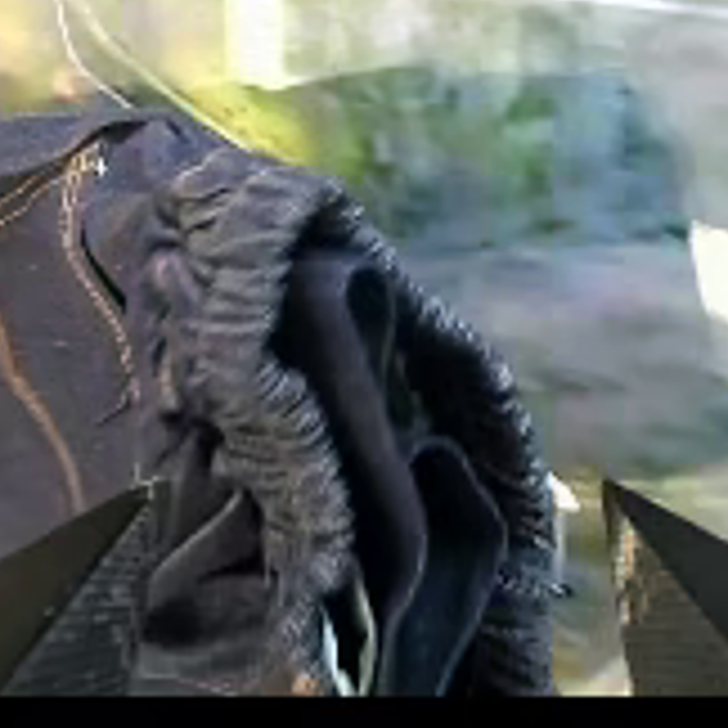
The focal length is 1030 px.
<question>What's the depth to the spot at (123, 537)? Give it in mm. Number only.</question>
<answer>143</answer>
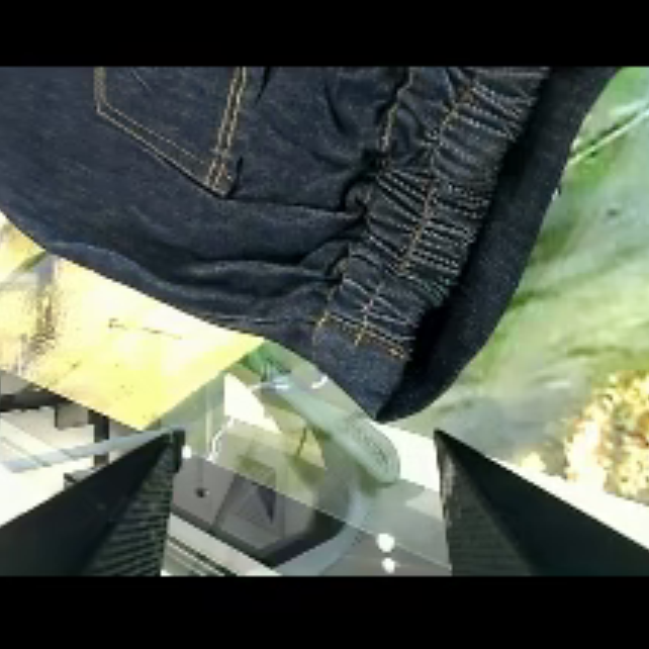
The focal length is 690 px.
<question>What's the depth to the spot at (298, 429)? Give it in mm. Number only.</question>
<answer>362</answer>
